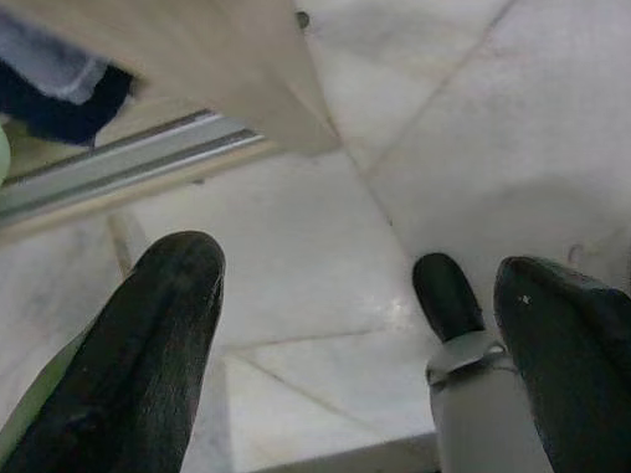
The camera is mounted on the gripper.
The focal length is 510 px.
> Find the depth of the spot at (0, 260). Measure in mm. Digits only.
807
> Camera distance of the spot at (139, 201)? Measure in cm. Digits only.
72.4
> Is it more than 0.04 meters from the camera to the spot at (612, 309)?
yes
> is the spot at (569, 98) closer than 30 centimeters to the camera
no
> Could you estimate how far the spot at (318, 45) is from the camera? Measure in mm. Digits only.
661
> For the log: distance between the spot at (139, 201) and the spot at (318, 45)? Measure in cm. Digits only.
32.9
